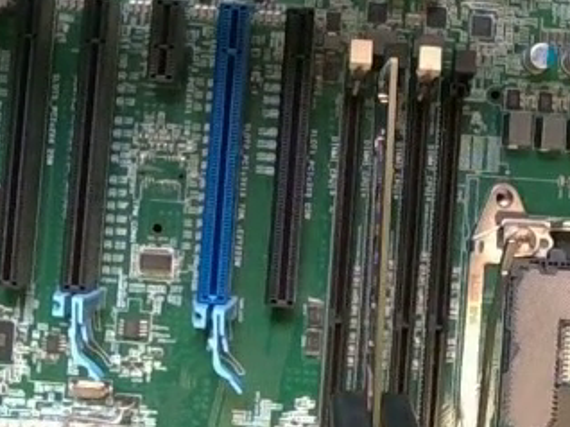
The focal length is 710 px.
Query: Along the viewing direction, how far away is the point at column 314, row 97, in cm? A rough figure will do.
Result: ~22 cm
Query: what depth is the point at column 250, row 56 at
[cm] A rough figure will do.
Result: ~22 cm
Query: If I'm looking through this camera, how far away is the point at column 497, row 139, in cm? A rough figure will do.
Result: ~22 cm
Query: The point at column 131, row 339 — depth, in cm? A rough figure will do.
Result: ~22 cm
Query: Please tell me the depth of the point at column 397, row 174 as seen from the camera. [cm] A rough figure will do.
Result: ~22 cm
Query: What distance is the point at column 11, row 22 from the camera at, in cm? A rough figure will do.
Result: ~22 cm
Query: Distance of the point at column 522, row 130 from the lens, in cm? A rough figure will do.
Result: ~21 cm
